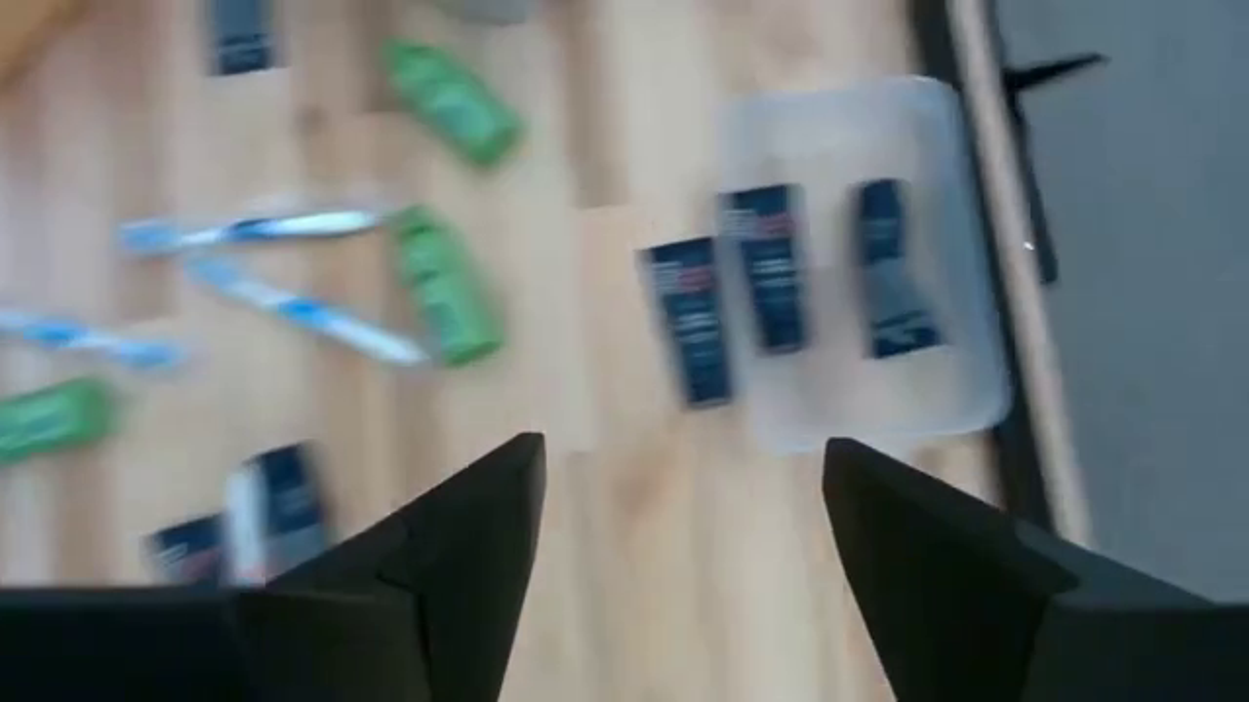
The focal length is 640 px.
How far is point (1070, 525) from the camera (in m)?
0.351
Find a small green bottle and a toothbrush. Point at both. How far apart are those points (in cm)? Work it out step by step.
Small green bottle: pixel (59, 418), depth ≈ 37.3 cm
Toothbrush: pixel (215, 272), depth ≈ 40.0 cm
Gap across the image ≈ 11.8 cm
Depth gap = 40.0 - 37.3 = 2.7 cm
Total distance = √(gap across the image² + depth gap²) = √(11.8² + 2.7²) = 12.1 cm
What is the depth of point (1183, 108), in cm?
112.3
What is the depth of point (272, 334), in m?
0.397
